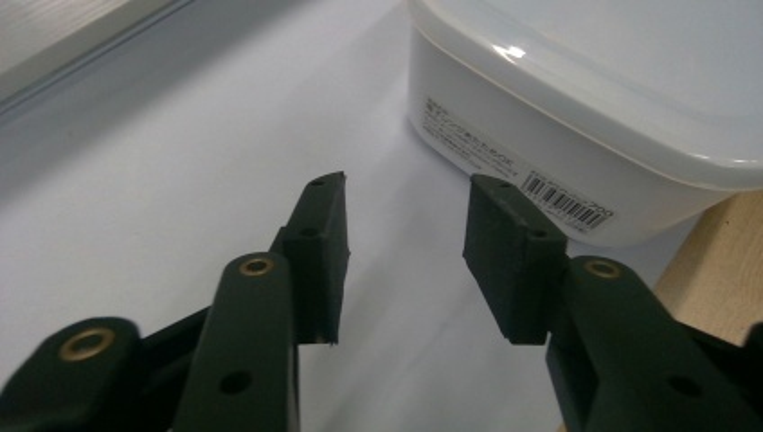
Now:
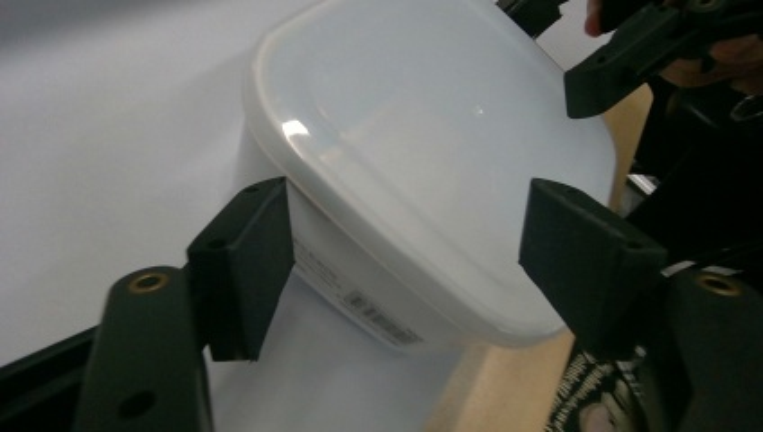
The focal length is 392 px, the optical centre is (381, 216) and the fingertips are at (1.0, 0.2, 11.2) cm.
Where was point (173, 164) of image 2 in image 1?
[363, 104]
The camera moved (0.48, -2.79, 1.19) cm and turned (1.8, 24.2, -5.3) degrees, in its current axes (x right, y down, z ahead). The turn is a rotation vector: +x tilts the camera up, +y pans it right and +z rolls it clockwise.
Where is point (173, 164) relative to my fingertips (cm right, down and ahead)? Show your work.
Match in image 1: (363, 104)
Lens distortion: small
Corrected for the turn = (363, 104) rotated by (-1.8, -24.2, 5.3) degrees = (196, 96)
Parallax in y = 96 - 164 = -68 px
Pixels from centre = 96 - 216 = -120 px
Depth = (focal length * move down - pixels from centre * move ahead) / parallax = (392 * (-2.79) - (-120) * 1.19) / (-68) = (-1093.68 - (-142.8)) / (-68) = -950.88 / (-68) = 14.0 cm
Right of the camera = (x - centre x) * depth / focal length = (173 - 381) * 14.0 / 392 = -7.4 cm
Down from the camera = (y - centre y) * depth / focal length = (164 - 216) * 14.0 / 392 = -1.9 cm
From the fingertips = (right, down, depth) - fingertips = (-7.4, -1.9, 14.0) - (1.0, 0.2, 11.2) = (-8.4, -2.1, 2.8) cm
Between the fingers? no
